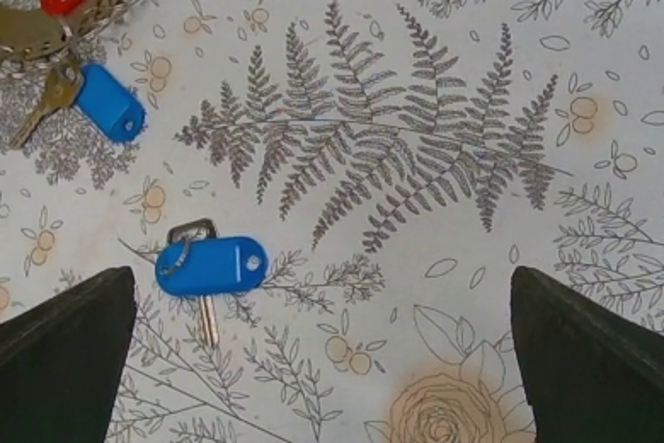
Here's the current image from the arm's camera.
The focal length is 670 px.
Suppose the picture is rotated 360 degrees. Which side of the gripper would the blue-tagged key at (108,103) then be on, left or right?
Answer: left
In the camera's view, which way, left or right, should the blue-tagged key at (108,103) be pushed to move it away from the gripper?
Answer: left
